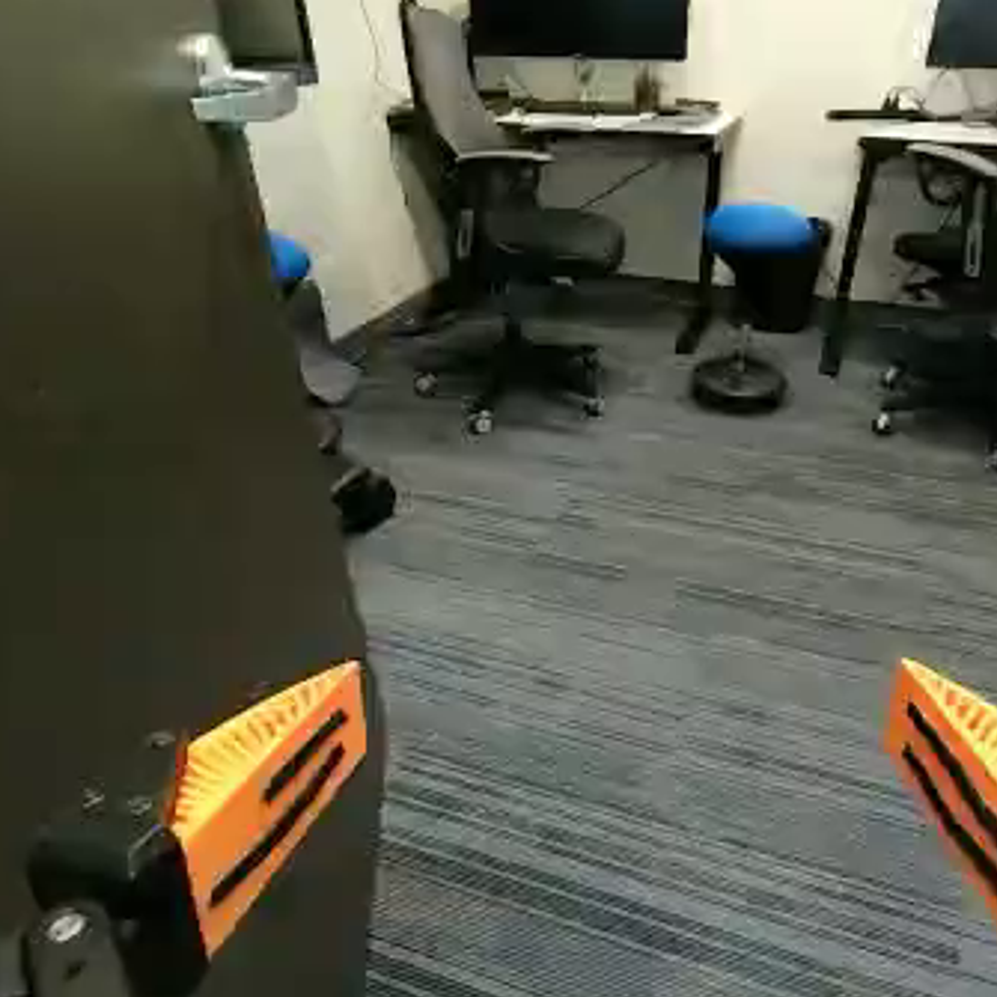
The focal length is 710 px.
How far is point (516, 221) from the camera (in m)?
2.106
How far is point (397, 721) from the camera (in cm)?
129.1
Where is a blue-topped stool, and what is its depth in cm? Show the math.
Location: (769, 245)
Endpoints: (750, 411), (770, 204)
Span in the image = √((770 − 750)² + (411 − 204)²) = 208 px
Physical span ≈ 61.1 cm
Depth = focal length × physical span / span in the image = 710 × 61.1 / 208 = 208.6 cm
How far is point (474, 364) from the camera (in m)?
2.582
